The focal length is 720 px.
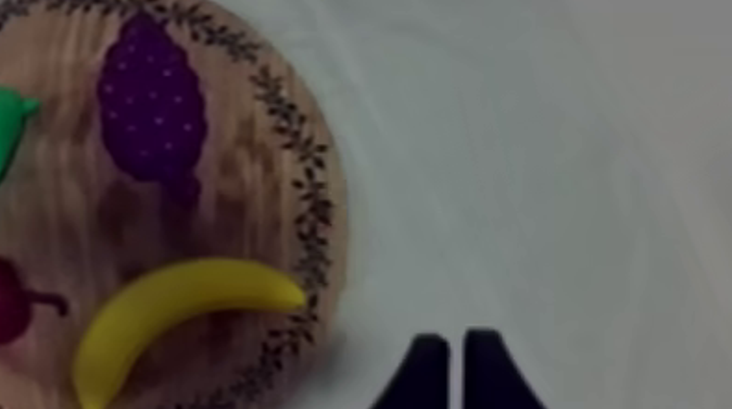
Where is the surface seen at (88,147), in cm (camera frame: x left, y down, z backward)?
(16.9, -3.3, -41.3)

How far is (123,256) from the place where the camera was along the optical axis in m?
0.403

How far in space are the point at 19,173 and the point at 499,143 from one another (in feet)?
1.057

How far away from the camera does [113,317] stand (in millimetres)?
363

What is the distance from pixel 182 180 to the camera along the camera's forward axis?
0.425 metres

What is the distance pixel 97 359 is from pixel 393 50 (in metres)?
0.285

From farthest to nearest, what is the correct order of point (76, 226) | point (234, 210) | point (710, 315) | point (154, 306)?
point (710, 315) > point (234, 210) > point (76, 226) > point (154, 306)

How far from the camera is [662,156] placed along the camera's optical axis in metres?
0.541

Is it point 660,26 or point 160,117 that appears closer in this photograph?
point 160,117

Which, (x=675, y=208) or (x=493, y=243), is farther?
(x=675, y=208)

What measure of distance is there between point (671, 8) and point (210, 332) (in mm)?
404

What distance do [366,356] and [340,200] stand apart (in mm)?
96

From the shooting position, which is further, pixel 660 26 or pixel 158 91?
pixel 660 26

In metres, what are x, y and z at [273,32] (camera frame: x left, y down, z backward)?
(0.064, -0.114, -0.471)

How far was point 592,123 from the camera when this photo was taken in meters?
0.535

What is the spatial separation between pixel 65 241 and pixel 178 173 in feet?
0.268

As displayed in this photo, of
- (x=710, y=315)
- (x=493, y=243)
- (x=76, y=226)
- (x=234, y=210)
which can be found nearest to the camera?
(x=76, y=226)

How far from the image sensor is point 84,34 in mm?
426

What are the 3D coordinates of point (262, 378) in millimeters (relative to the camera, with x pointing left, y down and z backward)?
(61, 99, -401)

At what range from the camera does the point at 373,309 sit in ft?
1.452

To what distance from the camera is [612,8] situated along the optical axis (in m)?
0.540

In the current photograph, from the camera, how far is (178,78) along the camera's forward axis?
39.7cm

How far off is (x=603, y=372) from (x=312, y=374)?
0.687 ft
